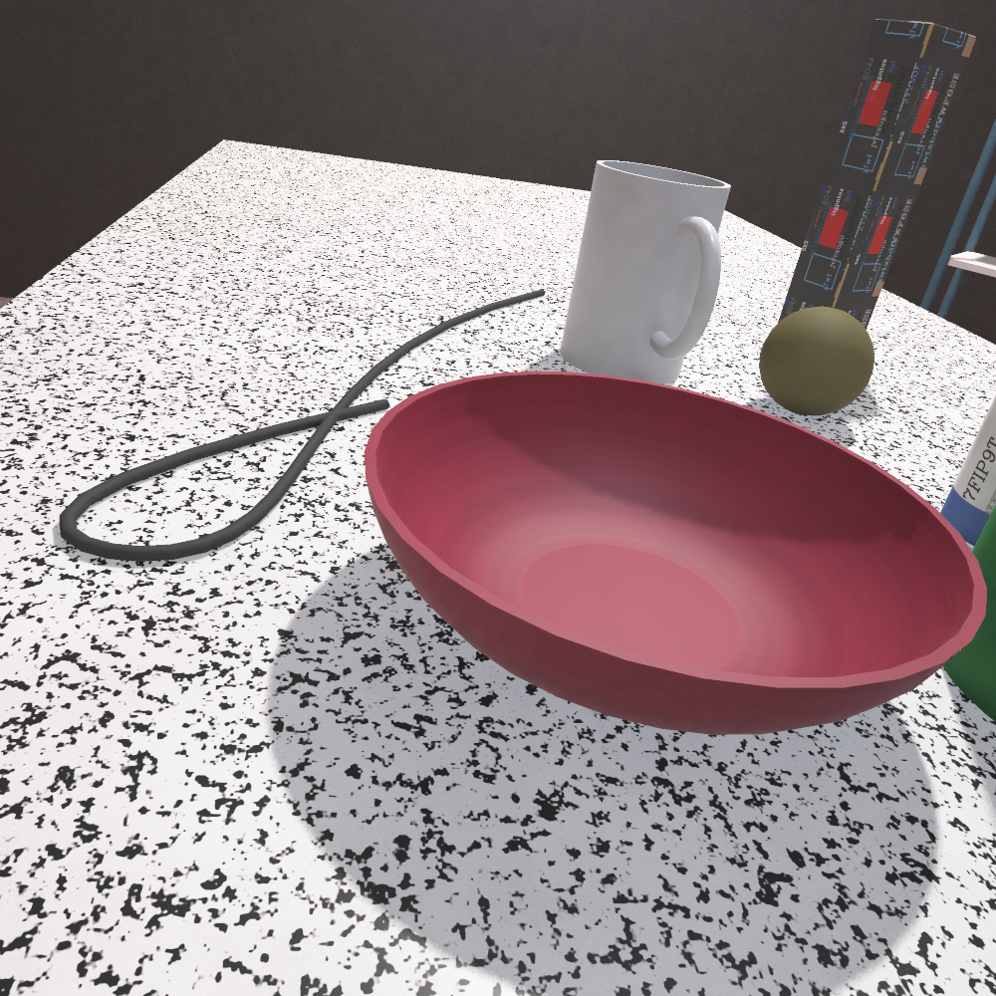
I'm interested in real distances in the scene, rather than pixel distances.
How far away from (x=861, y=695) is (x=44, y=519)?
9.10 inches

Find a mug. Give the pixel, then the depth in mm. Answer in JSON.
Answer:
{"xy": [644, 271], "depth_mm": 412}

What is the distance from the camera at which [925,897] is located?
0.574 ft

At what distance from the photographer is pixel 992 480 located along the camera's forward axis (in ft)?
1.046

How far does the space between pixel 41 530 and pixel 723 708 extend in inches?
7.96

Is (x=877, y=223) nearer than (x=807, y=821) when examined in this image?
No

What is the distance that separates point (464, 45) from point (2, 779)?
9.870ft

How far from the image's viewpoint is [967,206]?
1.273 m

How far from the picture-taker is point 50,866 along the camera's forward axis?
0.498 feet

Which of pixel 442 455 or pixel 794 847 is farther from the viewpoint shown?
pixel 442 455

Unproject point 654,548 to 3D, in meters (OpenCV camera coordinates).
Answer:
(0.054, 0.017, 0.280)

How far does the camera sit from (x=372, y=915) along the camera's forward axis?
15.3 centimetres

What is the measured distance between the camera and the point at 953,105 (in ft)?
9.606

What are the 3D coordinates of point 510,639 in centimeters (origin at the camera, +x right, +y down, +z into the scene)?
(0.3, 3.0, 16.9)

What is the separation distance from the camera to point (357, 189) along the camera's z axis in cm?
84.7

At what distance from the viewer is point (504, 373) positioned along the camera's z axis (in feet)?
0.938

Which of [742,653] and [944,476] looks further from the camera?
[944,476]

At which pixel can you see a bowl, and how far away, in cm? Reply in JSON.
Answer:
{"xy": [668, 551], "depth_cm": 28.0}
